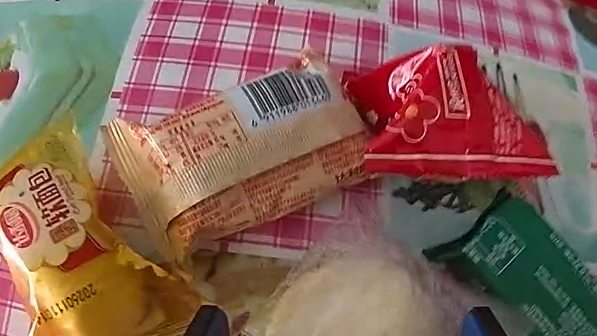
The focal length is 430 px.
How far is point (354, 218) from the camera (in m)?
0.172
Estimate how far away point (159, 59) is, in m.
0.181
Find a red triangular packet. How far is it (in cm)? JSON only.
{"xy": [450, 120], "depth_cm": 14.1}
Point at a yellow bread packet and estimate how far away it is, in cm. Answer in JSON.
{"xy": [60, 232], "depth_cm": 10.3}
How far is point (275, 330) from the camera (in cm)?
11.1
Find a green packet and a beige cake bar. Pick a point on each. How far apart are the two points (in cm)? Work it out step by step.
Green packet: pixel (526, 274), depth ≈ 14.9 cm
Beige cake bar: pixel (238, 156), depth ≈ 13.5 cm
Gap across the image ≈ 10.9 cm
Depth gap = 14.9 − 13.5 = 1.4 cm
Distance = √(gap across the image² + depth gap²) = √(10.9² + 1.4²) = 11.0 cm
